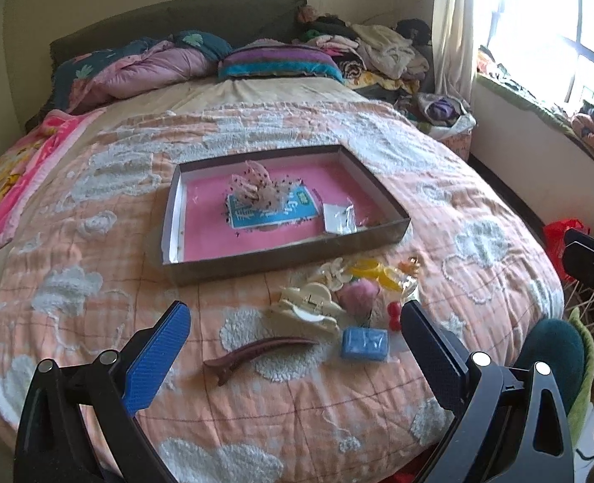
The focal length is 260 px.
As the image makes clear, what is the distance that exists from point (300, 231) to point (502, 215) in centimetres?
43.2

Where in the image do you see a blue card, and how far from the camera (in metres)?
(271, 214), 0.358 metres

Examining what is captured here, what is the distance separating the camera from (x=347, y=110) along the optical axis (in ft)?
2.39

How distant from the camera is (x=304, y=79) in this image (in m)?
1.05

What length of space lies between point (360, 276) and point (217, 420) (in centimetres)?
20.8

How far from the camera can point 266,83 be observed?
978 millimetres

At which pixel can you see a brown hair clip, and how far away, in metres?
(259, 350), 0.227 metres

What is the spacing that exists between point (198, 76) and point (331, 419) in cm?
145.8

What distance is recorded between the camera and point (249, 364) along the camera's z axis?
0.732 feet

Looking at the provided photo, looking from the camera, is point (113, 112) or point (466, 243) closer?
point (466, 243)

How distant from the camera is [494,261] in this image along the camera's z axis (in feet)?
1.08

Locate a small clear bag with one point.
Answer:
(338, 218)

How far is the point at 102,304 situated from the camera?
0.24 m

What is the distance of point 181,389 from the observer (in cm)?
19.7

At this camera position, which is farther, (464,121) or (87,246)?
(464,121)

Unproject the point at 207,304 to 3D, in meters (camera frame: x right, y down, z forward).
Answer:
(-0.095, 0.068, 0.259)

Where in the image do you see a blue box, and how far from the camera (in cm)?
(364,343), 22.6 cm

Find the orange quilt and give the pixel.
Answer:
[126,293]

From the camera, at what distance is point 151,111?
0.76 m

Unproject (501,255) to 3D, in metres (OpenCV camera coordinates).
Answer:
(0.346, 0.027, 0.337)

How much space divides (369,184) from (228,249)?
240 millimetres

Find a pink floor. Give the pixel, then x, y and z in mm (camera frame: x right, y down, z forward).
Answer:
(206, 235), at (-119, -8, 328)

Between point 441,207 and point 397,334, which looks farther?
point 441,207
